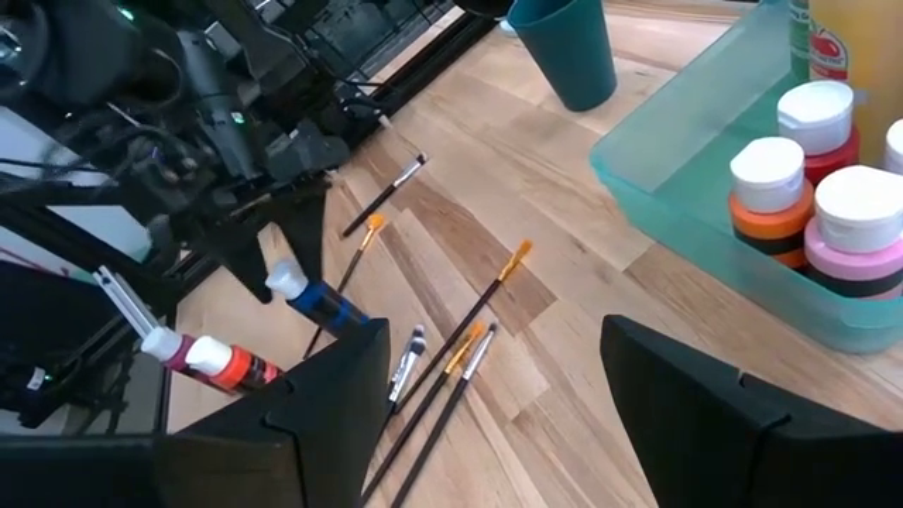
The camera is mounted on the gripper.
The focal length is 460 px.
distance gripper fingertips→the white cap at column 816, row 103? Answer in a sentence.
Answer:
I estimate 19.2 cm.
In the direction the gripper is pointing, how far off is the pink paint bottle at column 854, row 230? Answer in a sentence.
Answer:
The pink paint bottle at column 854, row 230 is 6.4 cm ahead.
How much should the hand move in the plane normal to the approach direction to point right at the pink paint bottle at column 854, row 230? Answer in a sentence.
Answer:
Move 13.5 cm to the right and 0.5 cm up.
